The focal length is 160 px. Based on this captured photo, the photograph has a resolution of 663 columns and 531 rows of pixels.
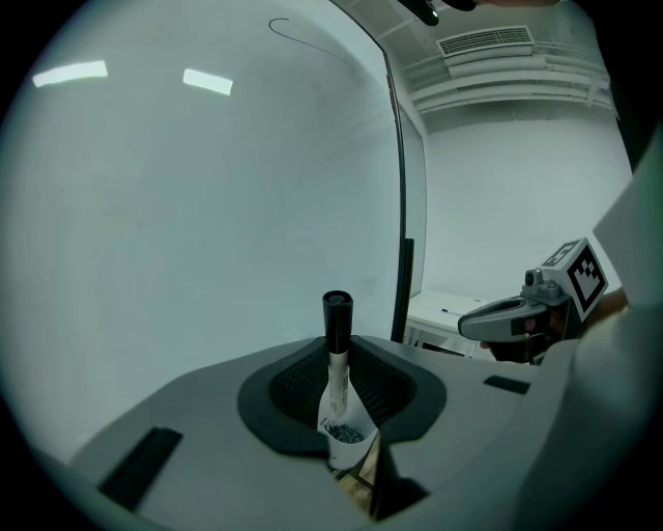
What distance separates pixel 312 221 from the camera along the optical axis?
5.07 inches

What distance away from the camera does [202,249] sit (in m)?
0.075

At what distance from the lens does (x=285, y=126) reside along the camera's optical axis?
9.9 cm

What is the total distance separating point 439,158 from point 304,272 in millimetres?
2060

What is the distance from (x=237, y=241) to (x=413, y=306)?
3.774ft

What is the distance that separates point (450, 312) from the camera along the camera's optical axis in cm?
87.4

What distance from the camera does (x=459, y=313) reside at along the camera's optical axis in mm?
844

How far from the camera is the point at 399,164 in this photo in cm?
24.7

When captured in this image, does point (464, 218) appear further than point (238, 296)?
Yes

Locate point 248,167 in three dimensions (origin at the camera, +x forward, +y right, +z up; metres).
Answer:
(0.087, -0.056, 0.064)

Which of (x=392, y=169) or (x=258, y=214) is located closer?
(x=258, y=214)

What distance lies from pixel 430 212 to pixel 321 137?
169.0 centimetres

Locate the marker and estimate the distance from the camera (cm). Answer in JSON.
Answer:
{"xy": [338, 352], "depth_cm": 9.5}

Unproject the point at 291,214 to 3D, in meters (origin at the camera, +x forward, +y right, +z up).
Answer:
(0.114, -0.031, 0.038)

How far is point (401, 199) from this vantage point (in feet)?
0.839

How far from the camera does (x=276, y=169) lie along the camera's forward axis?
0.101 meters

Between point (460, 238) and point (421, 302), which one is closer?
point (421, 302)

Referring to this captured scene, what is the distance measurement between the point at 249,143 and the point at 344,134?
0.111 meters
